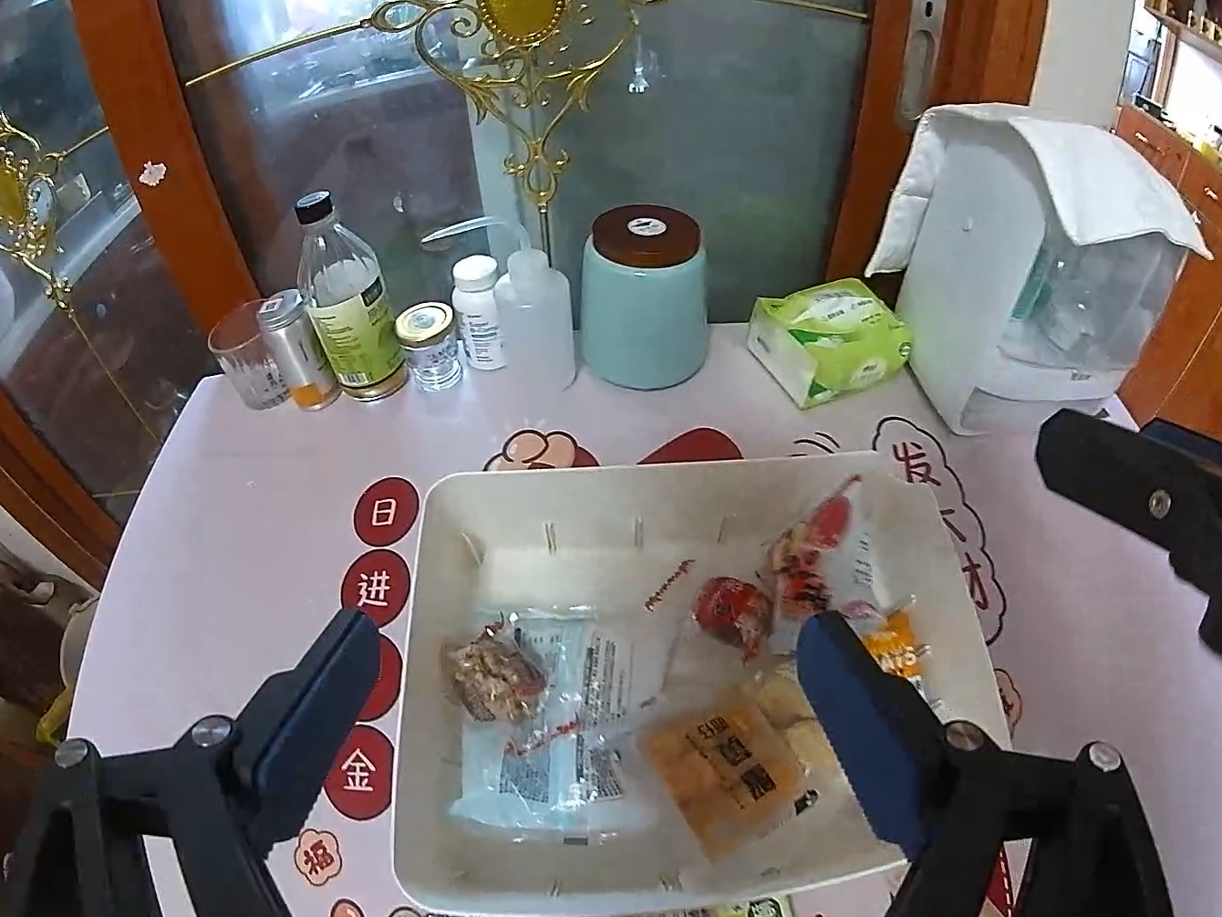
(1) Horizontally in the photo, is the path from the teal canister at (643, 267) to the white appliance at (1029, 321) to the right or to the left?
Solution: Right
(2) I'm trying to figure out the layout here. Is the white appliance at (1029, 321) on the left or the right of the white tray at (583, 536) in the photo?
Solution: Right
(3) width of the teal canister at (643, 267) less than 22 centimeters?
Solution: Yes
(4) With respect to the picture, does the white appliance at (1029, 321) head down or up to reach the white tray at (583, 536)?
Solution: Down
